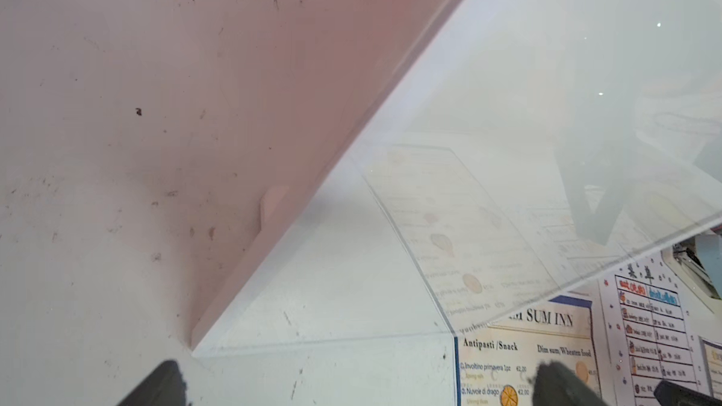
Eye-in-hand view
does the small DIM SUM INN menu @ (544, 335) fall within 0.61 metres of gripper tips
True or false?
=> True
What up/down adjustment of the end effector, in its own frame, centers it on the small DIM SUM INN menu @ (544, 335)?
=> 0.241 metres down
